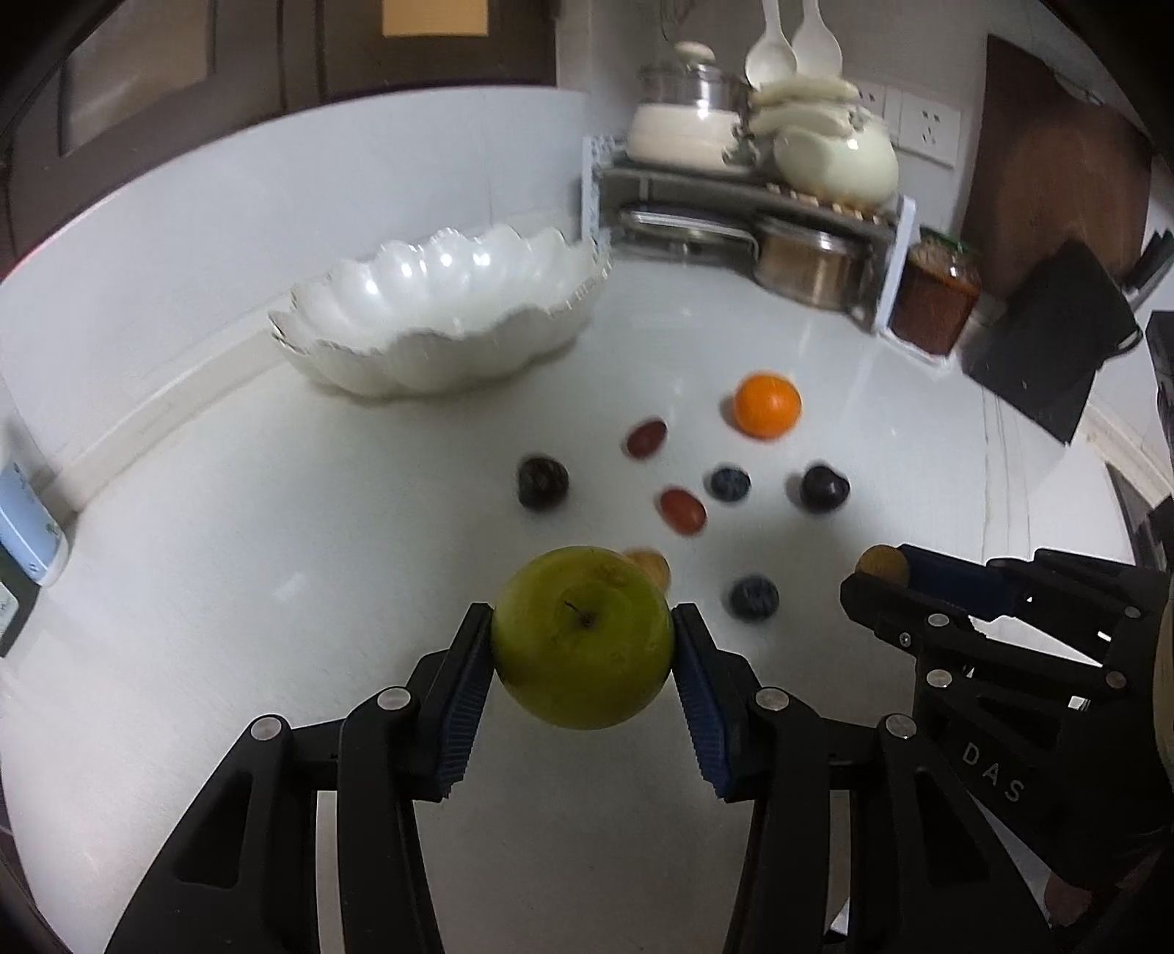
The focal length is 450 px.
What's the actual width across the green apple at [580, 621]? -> 4.3 cm
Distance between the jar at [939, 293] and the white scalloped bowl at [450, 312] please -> 51.9 cm
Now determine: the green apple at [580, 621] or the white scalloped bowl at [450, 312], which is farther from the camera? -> The white scalloped bowl
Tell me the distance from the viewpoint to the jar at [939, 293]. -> 33.6 cm
